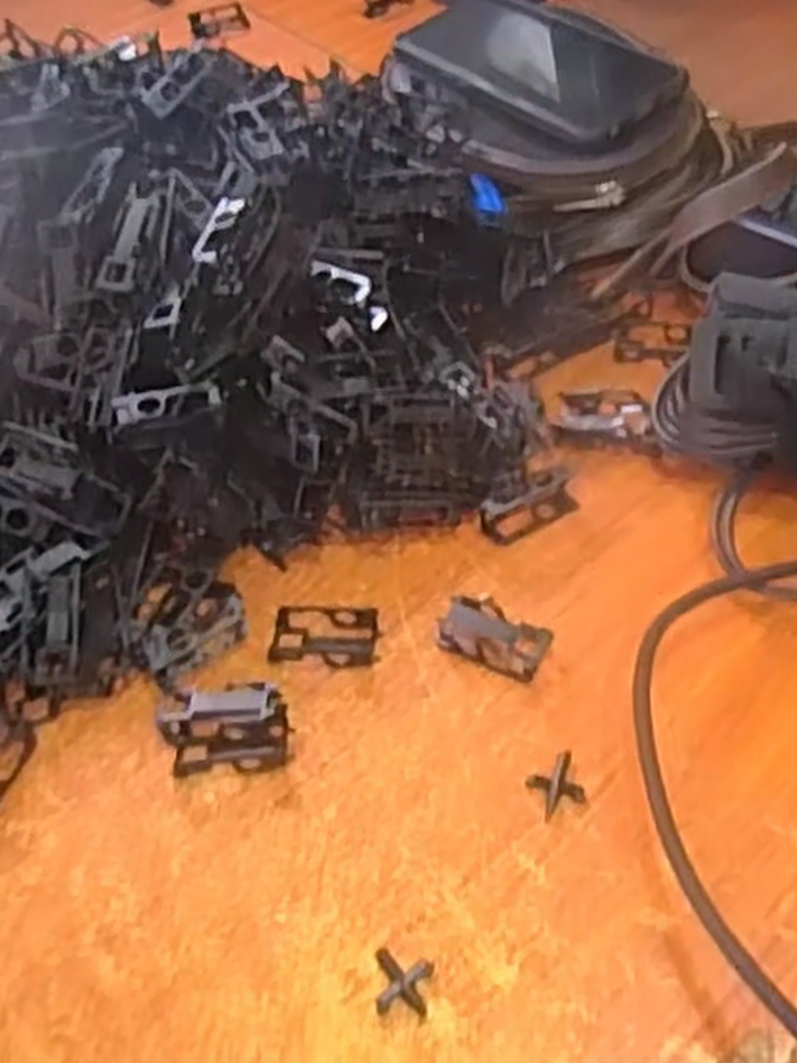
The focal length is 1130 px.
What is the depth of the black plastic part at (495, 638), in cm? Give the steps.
Endpoints: (442, 615), (543, 662)
True size: about 4.0 cm
Apparent size = sqrt((543 - 442)^2 + (662 - 615)^2) = 111 px
Depth = focal length * true size / apparent size = 1130 * 4.0 / 111 = 40.7 cm
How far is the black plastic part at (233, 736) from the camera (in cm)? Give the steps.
Endpoints: (159, 730), (292, 730)
True size: about 4.5 cm
Apparent size = 292 - 159 = 133 px
Depth = focal length * true size / apparent size = 1130 * 4.5 / 133 = 38.2 cm
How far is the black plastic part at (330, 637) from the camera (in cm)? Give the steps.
Endpoints: (271, 635), (379, 639)
True size: about 3.9 cm
Apparent size = sqrt((379 - 271)^2 + (639 - 635)^2) = 108 px
Depth = focal length * true size / apparent size = 1130 * 3.9 / 108 = 40.8 cm
